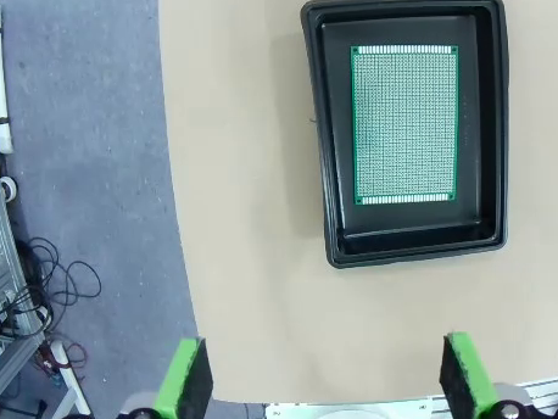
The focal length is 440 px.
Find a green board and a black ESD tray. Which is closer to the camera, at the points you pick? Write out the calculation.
Green board: at (405, 83), depth ≈ 30.6 cm
Black ESD tray: at (375, 234), depth ≈ 34.3 cm
Compare the depths: 30.6 < 34.3
Closer: green board
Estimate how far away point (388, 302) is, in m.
0.371
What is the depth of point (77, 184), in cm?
121.4
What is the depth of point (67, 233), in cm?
127.4
